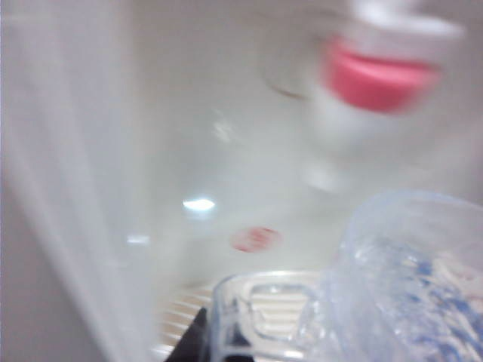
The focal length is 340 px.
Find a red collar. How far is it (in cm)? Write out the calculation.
Pixel: (377, 79)
Edges: (370, 110), (384, 59)
Size in pixels = √((384 − 370)² + (110 − 59)²) = 53 px
Real size ≈ 1.2 cm
Distance = focal length × real size / size in pixels = 340 × 1.2 / 53 = 7.7 cm
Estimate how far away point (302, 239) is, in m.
0.222
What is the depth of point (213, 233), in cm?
19.9
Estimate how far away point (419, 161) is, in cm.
18.7
